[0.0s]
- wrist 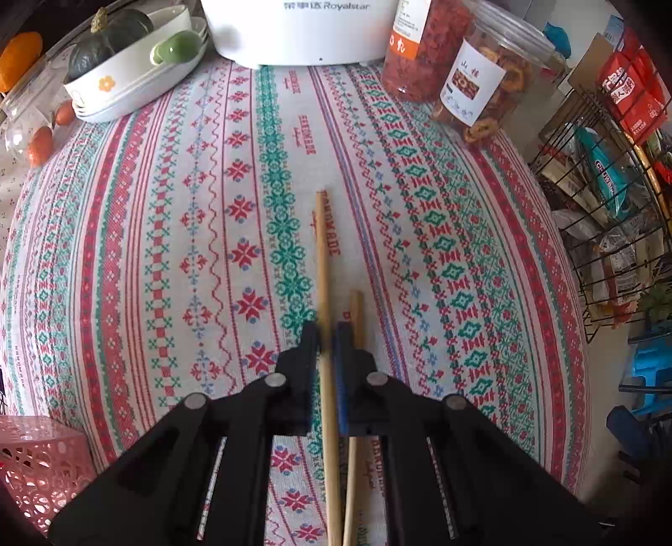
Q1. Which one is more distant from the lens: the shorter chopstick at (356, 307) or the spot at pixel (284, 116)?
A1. The spot at pixel (284, 116).

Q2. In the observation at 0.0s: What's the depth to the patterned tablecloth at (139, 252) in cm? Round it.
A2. 13 centimetres from the camera.

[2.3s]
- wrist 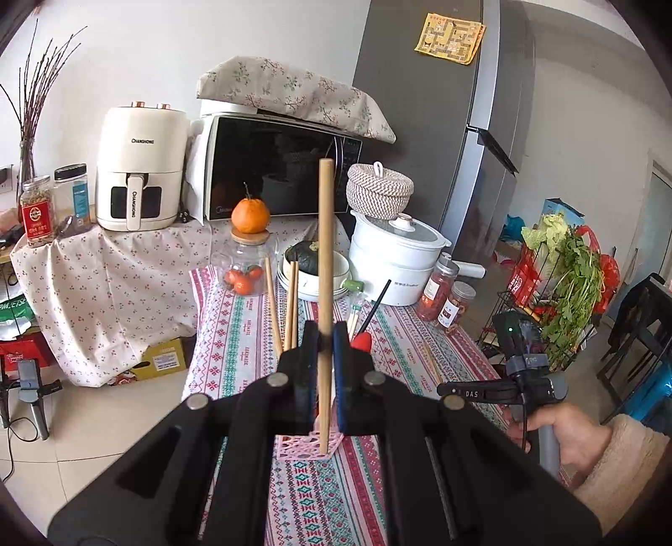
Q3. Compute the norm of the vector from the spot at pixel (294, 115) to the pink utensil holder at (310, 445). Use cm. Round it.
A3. 62 centimetres

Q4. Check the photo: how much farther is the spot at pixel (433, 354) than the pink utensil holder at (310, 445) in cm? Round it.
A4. Close to 24 centimetres.

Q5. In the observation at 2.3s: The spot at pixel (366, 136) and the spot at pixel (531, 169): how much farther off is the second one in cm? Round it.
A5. Approximately 138 centimetres.

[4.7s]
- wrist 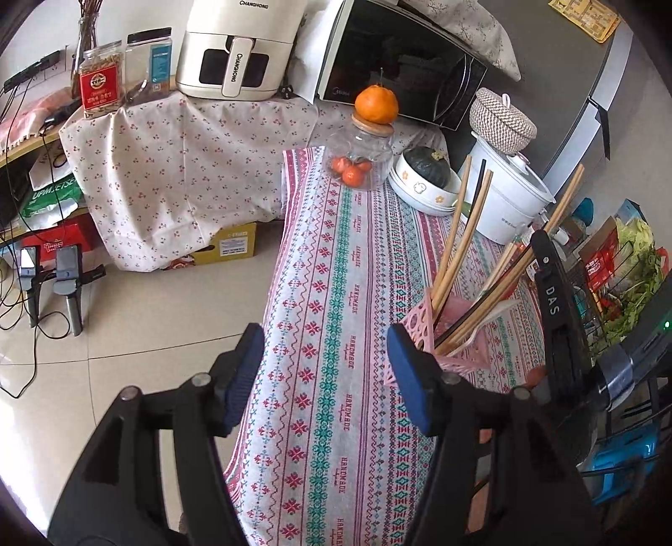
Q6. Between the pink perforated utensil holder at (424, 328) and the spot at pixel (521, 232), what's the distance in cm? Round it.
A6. 46 centimetres

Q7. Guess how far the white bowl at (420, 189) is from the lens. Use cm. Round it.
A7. It's roughly 44 centimetres from the lens.

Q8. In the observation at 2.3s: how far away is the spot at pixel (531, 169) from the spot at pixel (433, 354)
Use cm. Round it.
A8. Around 290 centimetres.

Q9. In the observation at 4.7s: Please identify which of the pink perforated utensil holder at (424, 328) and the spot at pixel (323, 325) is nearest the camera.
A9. The pink perforated utensil holder at (424, 328).

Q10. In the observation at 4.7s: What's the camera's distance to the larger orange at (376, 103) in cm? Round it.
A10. 37 centimetres, roughly.

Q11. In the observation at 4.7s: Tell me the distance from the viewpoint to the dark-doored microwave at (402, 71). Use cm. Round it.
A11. I'd say 43 centimetres.

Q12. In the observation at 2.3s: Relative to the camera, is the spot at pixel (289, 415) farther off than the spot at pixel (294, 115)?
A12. no

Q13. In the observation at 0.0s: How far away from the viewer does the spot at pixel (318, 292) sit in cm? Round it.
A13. The spot at pixel (318, 292) sits about 13 centimetres away.

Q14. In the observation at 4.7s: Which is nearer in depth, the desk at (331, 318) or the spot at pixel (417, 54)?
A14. The nearer one is the desk at (331, 318).

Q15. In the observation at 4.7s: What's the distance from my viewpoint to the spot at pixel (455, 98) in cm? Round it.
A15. Close to 52 centimetres.

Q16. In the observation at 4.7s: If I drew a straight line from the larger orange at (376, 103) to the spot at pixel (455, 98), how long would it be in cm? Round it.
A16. Around 35 centimetres, point to point.

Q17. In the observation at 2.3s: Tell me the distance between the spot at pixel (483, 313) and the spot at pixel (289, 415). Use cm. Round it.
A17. roughly 154 centimetres

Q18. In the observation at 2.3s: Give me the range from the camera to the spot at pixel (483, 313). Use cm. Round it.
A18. I'd say 128 centimetres.

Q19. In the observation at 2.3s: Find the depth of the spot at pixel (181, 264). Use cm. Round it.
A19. I'd estimate 58 centimetres.

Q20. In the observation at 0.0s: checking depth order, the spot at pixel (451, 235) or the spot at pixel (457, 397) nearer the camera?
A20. It's the spot at pixel (457, 397).

